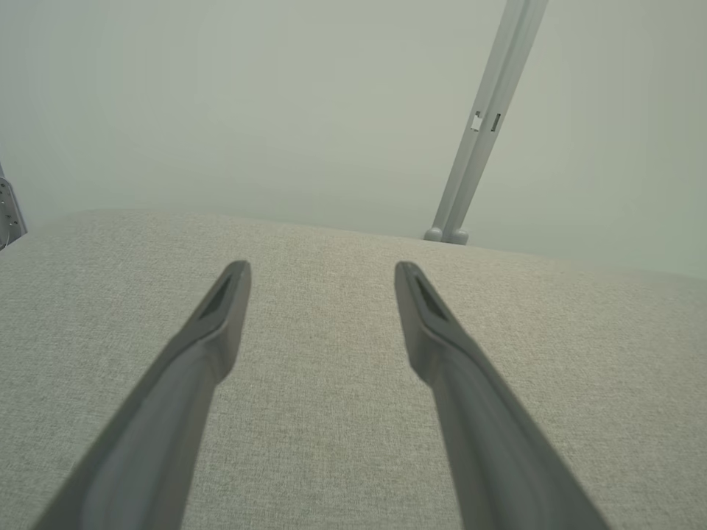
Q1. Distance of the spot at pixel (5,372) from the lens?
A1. 22.1 centimetres.

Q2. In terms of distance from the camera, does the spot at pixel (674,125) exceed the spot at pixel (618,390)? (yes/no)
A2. Yes.

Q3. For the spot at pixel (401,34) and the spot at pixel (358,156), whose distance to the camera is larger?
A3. The spot at pixel (358,156) is farther.

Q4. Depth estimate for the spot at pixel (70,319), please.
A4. Around 26.8 centimetres.

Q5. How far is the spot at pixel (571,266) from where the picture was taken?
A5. 51.6 centimetres or so.

